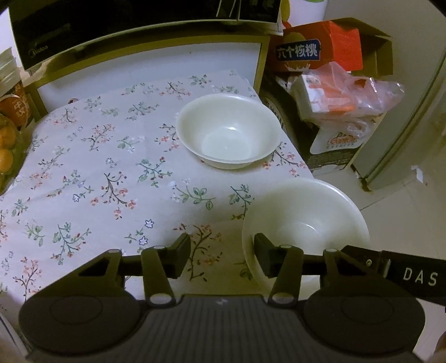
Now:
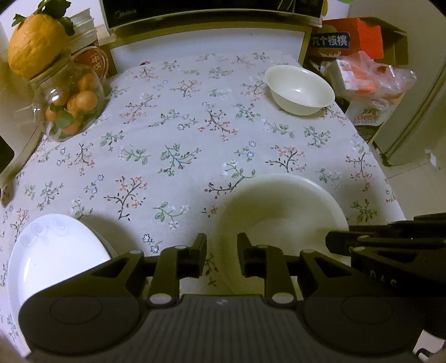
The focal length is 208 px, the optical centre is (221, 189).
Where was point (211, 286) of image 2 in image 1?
out of view
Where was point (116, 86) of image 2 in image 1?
[36, 135]
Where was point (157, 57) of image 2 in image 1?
[84, 93]
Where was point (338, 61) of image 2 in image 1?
[304, 76]
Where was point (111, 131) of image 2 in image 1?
[21, 197]
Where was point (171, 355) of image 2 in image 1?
on the gripper
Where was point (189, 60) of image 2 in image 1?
[113, 94]
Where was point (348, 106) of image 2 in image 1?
[318, 131]
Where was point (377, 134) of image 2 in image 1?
[356, 156]
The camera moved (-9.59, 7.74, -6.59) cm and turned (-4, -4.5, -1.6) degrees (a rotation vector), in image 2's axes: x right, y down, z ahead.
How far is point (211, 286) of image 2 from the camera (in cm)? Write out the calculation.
In image 1: out of view, so can't triangulate
Depth ~ 18.0 cm
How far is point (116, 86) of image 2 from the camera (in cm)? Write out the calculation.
In image 1: (36, 135)
Lens distortion: too large to triangulate
Depth ~ 32.9 cm
